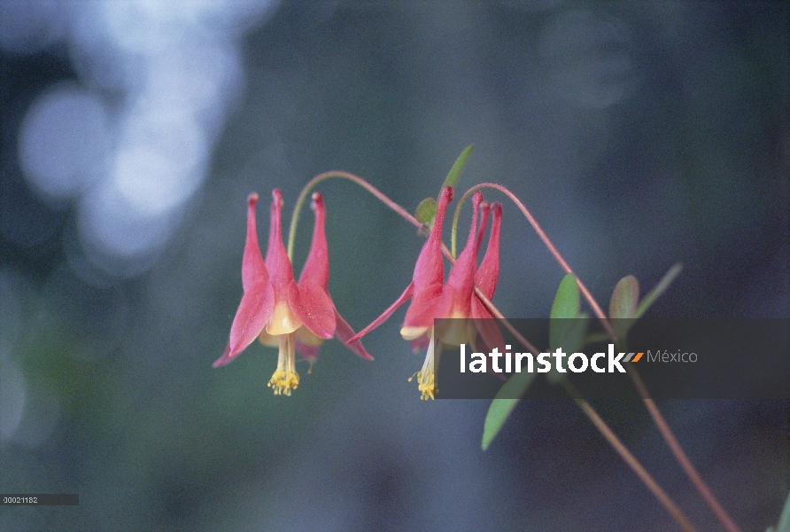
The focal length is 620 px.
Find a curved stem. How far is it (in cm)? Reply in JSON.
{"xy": [549, 246], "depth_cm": 12.3}
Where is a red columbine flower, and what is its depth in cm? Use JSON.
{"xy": [448, 292], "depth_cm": 12.0}
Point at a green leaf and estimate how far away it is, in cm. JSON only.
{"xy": [566, 321], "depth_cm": 11.1}
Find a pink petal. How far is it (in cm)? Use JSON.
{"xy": [467, 261], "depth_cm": 12.1}
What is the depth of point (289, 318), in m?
0.132
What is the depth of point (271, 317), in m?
0.131
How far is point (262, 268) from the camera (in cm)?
13.8
